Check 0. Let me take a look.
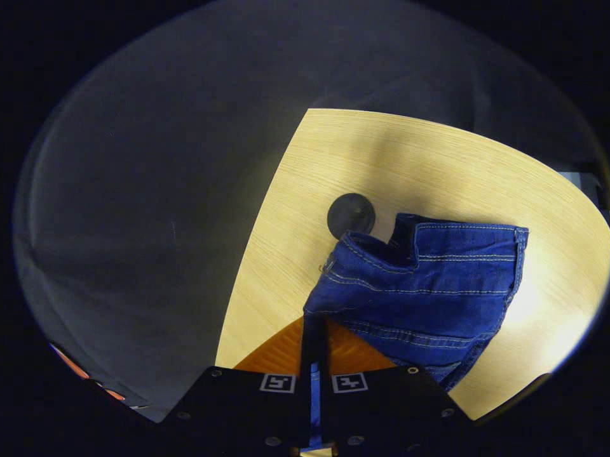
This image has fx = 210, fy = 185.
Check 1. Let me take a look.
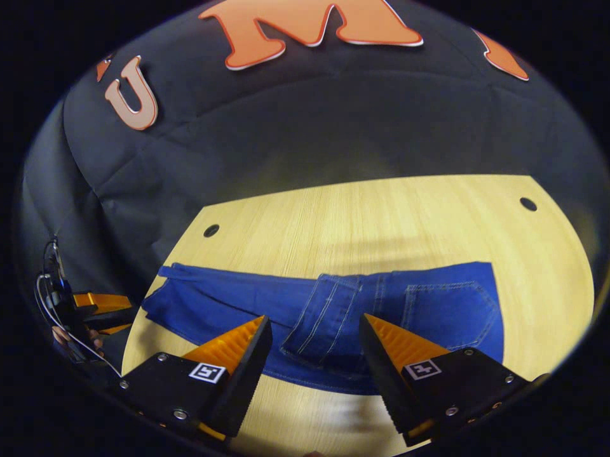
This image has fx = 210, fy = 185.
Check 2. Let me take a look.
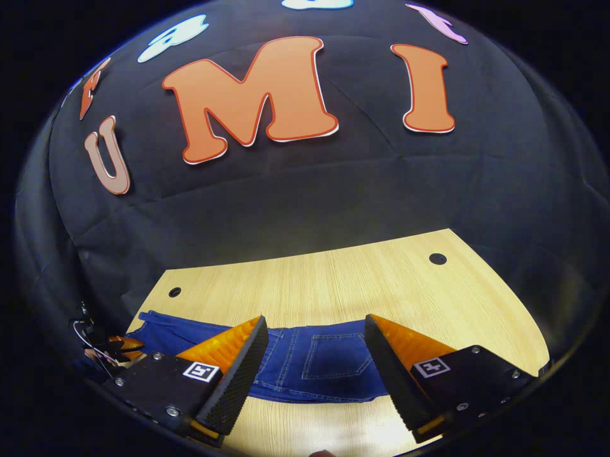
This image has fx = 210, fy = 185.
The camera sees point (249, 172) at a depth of 43 cm.
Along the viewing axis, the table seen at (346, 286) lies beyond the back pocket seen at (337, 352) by 16 cm.
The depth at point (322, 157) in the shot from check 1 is 41 cm.
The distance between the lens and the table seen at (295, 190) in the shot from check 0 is 26 cm.
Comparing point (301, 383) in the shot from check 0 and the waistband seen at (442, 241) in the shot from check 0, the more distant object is the waistband seen at (442, 241) in the shot from check 0.
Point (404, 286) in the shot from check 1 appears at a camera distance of 22 cm.
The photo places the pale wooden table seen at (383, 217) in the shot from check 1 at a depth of 34 cm.
